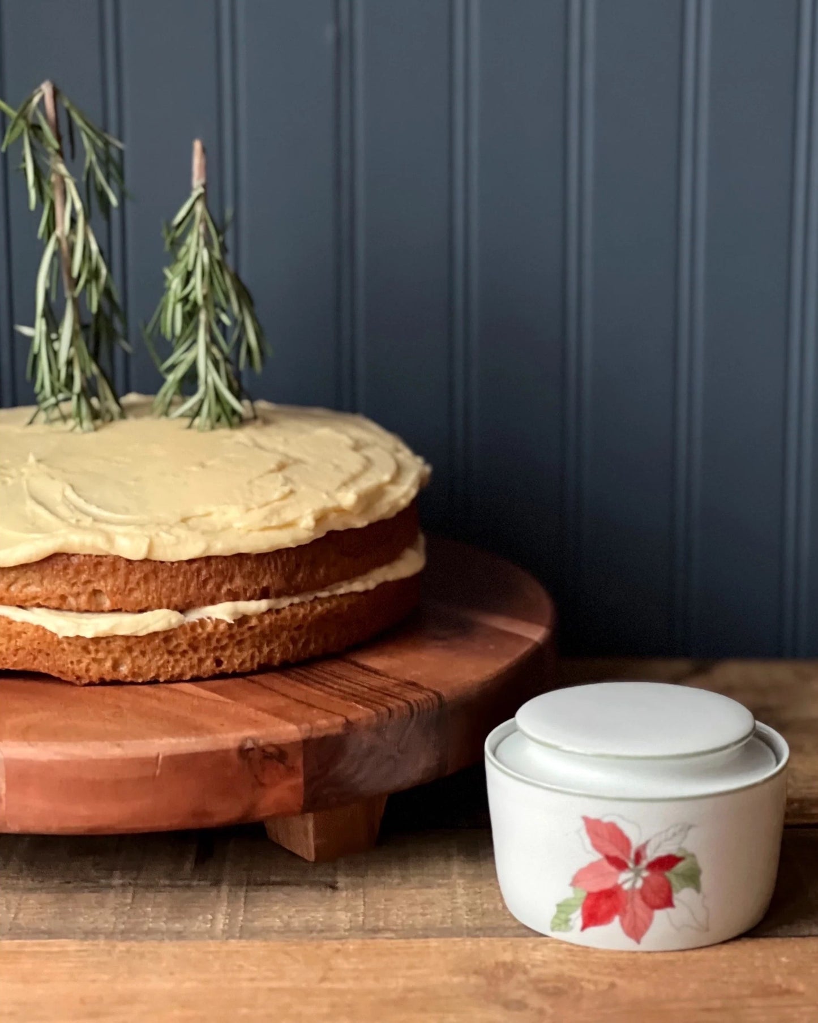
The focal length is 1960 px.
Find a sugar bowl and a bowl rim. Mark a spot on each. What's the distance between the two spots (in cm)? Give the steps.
Sugar bowl: at (637, 814), depth ~ 63.9 cm
Bowl rim: at (590, 794), depth ~ 64.0 cm
Offset across the image ~ 1.7 cm
Depth offset = 64.0 - 63.9 = 0.1 cm
Straight-line distance = sqrt(offset across the image**2 + depth offset**2) = sqrt(1.7**2 + 0.1**2) = 1.7 cm
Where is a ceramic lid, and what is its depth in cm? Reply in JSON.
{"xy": [636, 743], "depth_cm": 64.9}
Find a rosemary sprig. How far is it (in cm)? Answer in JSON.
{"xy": [202, 319], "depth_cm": 80.7}
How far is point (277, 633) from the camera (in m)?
0.72
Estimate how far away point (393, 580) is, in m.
0.76
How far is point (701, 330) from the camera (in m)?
0.94
